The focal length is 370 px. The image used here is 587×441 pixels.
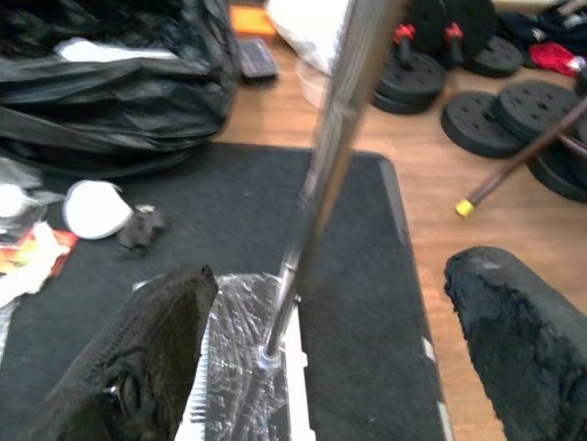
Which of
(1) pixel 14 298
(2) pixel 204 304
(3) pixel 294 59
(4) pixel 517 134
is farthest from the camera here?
(3) pixel 294 59

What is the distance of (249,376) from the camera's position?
1.477 feet

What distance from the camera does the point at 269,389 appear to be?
1.459 feet

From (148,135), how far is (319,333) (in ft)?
1.401

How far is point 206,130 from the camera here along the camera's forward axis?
25.86 inches

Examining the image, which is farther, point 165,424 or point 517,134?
point 517,134

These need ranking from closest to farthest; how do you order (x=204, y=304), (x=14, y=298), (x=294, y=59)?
(x=204, y=304), (x=14, y=298), (x=294, y=59)

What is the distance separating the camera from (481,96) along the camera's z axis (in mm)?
930

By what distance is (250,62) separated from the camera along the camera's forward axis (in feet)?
2.968

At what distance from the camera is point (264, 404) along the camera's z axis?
435mm

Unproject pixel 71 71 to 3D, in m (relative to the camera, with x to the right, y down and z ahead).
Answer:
(-0.330, -0.216, 0.554)

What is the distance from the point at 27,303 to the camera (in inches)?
21.71

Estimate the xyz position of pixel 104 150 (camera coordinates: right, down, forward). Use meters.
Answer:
(-0.311, -0.109, 0.612)

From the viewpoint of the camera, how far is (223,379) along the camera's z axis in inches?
17.52

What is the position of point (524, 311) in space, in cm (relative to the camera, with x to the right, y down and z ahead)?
(4.4, 1.8, 7.0)

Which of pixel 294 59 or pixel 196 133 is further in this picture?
pixel 294 59

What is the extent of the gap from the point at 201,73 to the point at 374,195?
393mm

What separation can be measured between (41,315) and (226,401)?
31.7 cm

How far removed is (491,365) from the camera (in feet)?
0.267

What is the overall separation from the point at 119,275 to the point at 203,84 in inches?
13.11

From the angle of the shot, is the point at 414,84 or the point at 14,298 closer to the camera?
the point at 14,298

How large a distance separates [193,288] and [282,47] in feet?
3.514

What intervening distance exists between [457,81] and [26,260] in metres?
1.073
